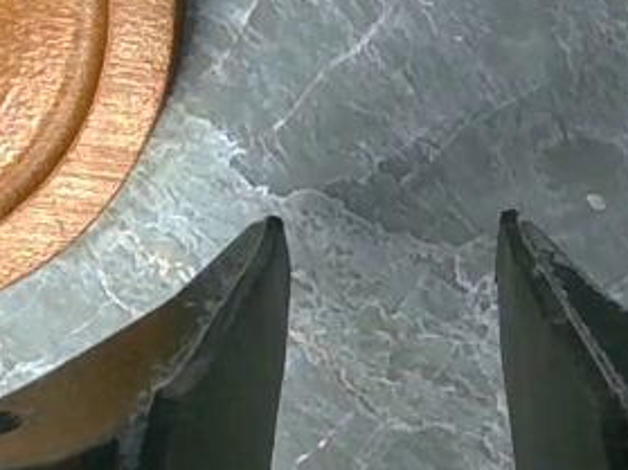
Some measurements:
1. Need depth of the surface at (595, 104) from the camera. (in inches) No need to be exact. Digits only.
6
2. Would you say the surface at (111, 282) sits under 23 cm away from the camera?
Yep.
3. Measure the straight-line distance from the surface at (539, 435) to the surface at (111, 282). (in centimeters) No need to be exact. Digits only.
9
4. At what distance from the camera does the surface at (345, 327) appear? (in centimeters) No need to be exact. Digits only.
17
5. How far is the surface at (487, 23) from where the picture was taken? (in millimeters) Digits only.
148
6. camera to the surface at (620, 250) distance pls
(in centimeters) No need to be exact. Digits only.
16
